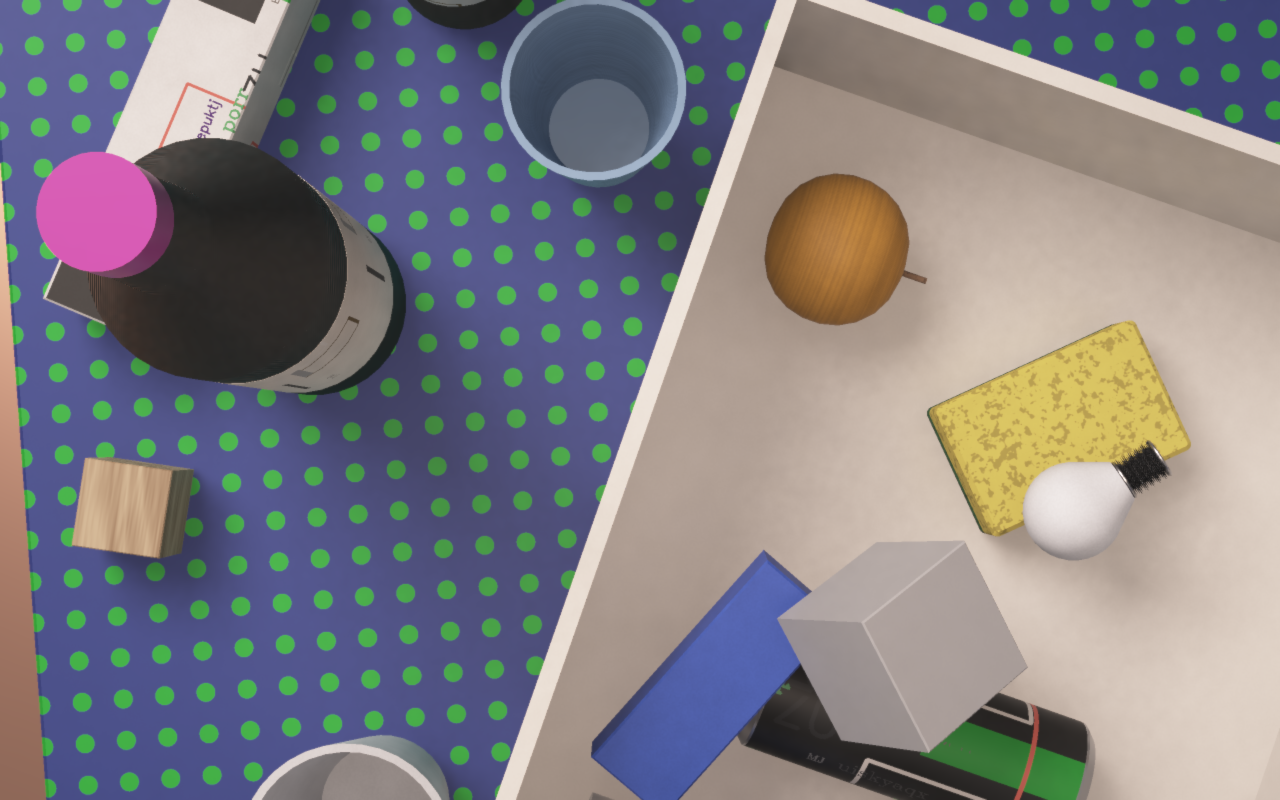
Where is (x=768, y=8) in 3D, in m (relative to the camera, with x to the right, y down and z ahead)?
(0.054, -0.163, 0.754)

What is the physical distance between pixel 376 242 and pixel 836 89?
20.1 cm

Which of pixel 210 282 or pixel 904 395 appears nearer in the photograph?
pixel 210 282

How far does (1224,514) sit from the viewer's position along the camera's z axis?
746 millimetres

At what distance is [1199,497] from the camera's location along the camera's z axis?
746 mm

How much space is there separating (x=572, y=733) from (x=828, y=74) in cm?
28.9

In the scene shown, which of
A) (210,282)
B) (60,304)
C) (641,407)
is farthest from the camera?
(60,304)

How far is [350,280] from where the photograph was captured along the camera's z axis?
60.7 centimetres

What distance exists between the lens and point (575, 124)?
74.9 cm

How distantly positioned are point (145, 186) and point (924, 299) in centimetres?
38.3

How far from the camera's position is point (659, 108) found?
71.5cm

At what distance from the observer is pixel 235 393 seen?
750 mm

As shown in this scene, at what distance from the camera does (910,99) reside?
72.5 cm

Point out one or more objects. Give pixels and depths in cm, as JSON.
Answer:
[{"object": "cup", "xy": [593, 90], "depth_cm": 74.9}]

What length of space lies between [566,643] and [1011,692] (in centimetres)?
21.6

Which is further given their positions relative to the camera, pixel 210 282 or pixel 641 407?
pixel 641 407

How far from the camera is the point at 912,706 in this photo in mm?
618

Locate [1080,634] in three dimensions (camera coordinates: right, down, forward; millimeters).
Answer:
(182, 97, 745)
